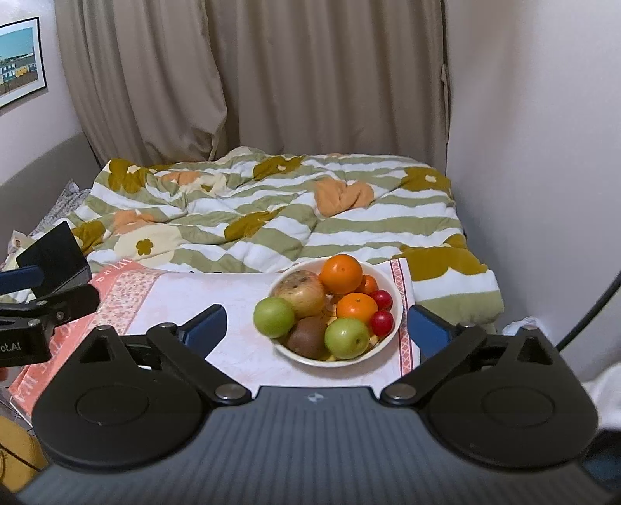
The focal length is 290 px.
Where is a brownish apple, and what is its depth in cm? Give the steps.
Location: (305, 293)
Endpoints: (283, 278), (322, 309)
Apparent span = sqrt((322 - 283)^2 + (309 - 278)^2) = 50 px
Actual span ≈ 7.1 cm
Depth = focal length * actual span / apparent span = 290 * 7.1 / 50 = 41.2 cm
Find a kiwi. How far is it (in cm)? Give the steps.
Location: (308, 338)
Endpoints: (289, 337), (324, 337)
Apparent span = 324 - 289 = 35 px
Actual span ≈ 4.4 cm
Depth = focal length * actual span / apparent span = 290 * 4.4 / 35 = 36.5 cm
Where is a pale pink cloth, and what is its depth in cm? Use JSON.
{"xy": [241, 338], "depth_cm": 40.4}
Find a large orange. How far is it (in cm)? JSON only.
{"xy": [342, 274], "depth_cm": 40.2}
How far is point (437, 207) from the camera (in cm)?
91.0
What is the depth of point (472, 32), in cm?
75.5
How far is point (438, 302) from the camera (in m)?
0.549
